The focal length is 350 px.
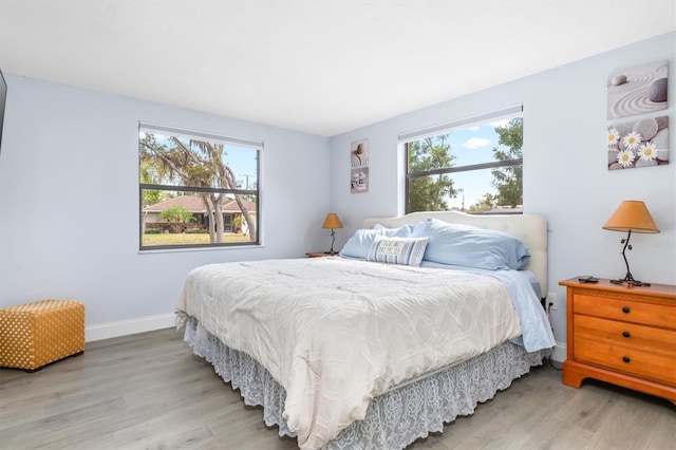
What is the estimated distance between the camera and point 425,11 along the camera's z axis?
2.10m

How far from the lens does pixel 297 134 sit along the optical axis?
481 centimetres

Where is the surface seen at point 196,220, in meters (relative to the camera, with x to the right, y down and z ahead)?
(-1.66, -0.06, 4.13)

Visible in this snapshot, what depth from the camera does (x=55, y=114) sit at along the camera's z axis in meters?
3.17

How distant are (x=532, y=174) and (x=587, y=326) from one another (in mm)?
1288

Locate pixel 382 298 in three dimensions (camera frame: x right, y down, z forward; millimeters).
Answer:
(222, 363, 1733)

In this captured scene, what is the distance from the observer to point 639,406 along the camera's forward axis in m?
2.11

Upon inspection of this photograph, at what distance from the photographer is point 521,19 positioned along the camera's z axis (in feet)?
7.16

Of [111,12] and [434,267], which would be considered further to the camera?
[434,267]

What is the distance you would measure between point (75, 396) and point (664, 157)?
163 inches

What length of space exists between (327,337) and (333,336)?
0.9 inches

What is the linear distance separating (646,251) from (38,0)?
4.09 meters

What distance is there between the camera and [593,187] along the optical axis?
2.63m

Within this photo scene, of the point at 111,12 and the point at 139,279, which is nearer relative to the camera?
the point at 111,12

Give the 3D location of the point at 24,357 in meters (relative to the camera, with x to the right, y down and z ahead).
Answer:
(-2.32, 0.98, 2.60)

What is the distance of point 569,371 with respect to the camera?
237cm

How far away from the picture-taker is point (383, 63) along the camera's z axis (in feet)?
9.16

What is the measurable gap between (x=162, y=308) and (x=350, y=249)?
2.10m

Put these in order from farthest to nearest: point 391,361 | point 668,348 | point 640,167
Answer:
point 640,167 → point 668,348 → point 391,361

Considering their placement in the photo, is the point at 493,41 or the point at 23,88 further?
the point at 23,88

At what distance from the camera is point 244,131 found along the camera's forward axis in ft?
14.2

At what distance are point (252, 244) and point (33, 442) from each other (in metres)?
2.88

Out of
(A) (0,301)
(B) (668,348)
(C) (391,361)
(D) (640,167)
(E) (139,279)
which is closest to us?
(C) (391,361)
